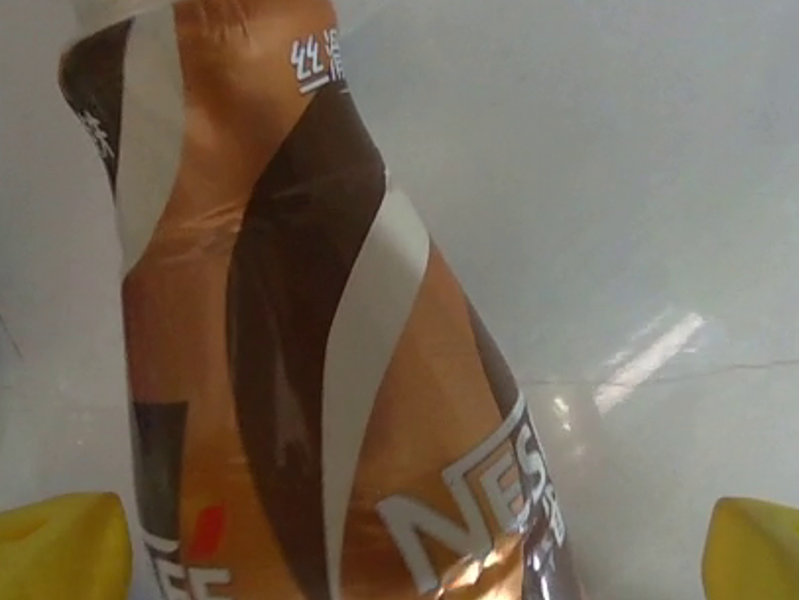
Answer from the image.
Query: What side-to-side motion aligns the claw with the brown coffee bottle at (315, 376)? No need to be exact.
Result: Left by 1 centimeter
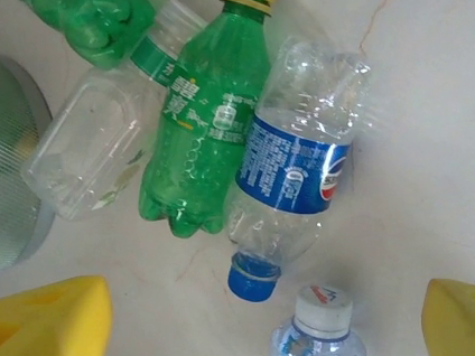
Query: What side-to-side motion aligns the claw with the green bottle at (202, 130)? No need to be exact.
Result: Left by 4 centimeters
